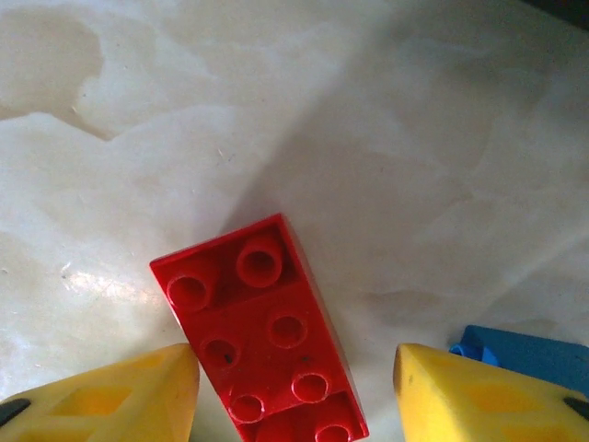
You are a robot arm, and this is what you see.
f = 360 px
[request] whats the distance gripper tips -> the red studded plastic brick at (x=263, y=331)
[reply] 1.7 centimetres
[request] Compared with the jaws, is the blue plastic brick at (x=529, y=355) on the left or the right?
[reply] right
